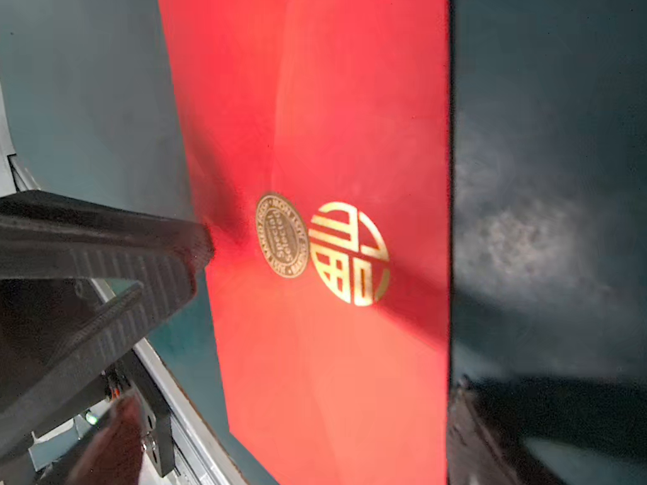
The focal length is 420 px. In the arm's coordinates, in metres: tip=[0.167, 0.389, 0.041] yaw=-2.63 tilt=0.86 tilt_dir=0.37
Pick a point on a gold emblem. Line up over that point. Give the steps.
Gold emblem: pixel (348, 251)
Spot straight below the gripper: (372, 360)
Gap right in the image ≈ -0.010 m
Gap up in the image ≈ 0.027 m
Image right, in the arm's axes = (cos(yaw), sin(yaw)) = (cos(-2.63), sin(-2.63)) = (-0.872, -0.490)
Image up, in the arm's axes = (-sin(yaw), cos(yaw)) = (0.490, -0.872)
Move = gap right × image right + gap up × image up = -0.010 × (-0.872, -0.490) + 0.027 × (0.490, -0.872) = (0.022, -0.019) m
New position = tip + move = (0.167, 0.389) + (0.022, -0.019) = (0.189, 0.370) m
Distance to move = √(0.022² + (-0.019)²) = 0.029 m
Lined up before the move (within 0.02 m)? 0.029 ≥ 0.02, so no
